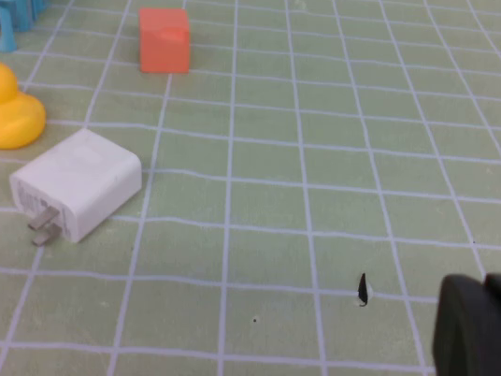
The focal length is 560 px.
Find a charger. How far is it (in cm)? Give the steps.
Location: (76, 184)
Endpoints: (29, 218), (130, 152)
Span in the image = √((130 − 29)² + (218 − 152)²) = 121 px
Actual span ≈ 6.6 cm
Distance from the camera = focal length × actual span ÷ span in the image = 560 × 6.6 ÷ 121 = 30.5 cm
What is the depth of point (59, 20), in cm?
48.8
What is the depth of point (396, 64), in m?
0.496
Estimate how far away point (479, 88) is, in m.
0.482
